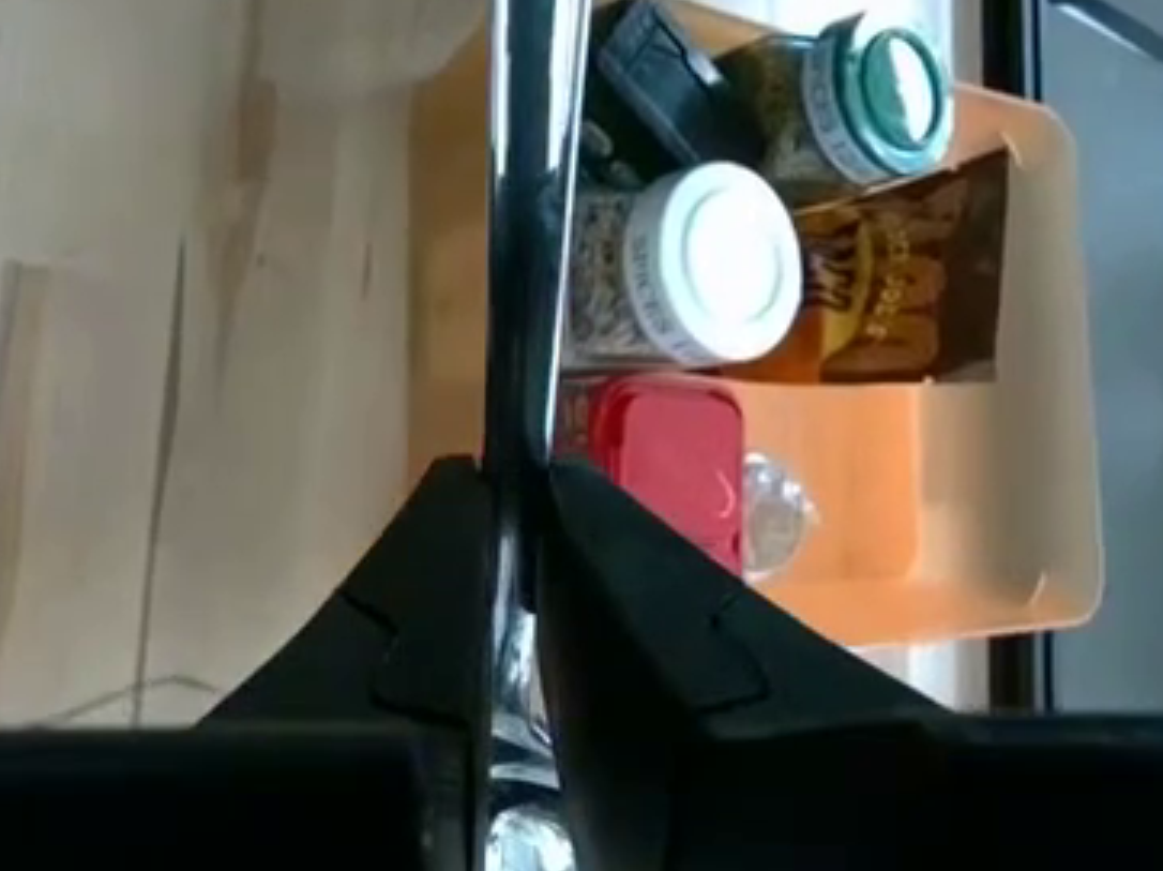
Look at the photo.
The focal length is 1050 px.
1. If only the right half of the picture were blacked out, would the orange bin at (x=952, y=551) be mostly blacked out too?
yes
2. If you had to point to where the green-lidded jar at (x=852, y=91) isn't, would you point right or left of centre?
left
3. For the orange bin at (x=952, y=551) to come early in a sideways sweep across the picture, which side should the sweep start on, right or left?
right
